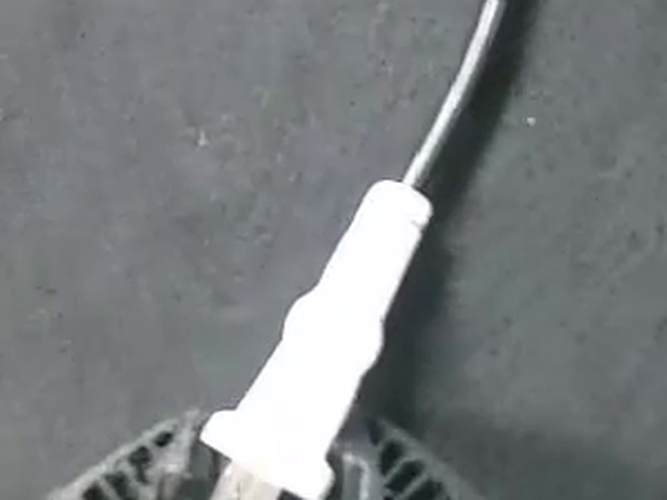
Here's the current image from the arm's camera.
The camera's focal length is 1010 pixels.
the white plug at (x=325, y=354) camera depth: 4.5 inches
the spot at (x=592, y=307) camera depth: 4.9 inches
the spot at (x=381, y=458) camera depth: 4.6 inches
the spot at (x=456, y=458) camera depth: 4.9 inches
